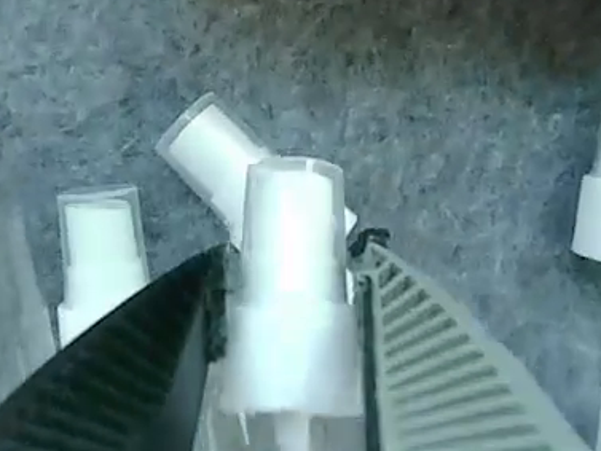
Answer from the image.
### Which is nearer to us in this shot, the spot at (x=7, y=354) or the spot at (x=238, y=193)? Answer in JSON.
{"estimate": "spot at (x=238, y=193)"}

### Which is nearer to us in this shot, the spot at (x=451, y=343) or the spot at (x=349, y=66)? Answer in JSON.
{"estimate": "spot at (x=451, y=343)"}

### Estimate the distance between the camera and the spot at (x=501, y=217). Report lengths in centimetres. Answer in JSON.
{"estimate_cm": 16.5}

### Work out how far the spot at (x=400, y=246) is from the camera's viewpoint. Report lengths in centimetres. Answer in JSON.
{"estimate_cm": 16.6}

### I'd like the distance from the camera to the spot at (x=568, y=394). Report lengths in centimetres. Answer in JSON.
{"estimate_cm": 17.2}

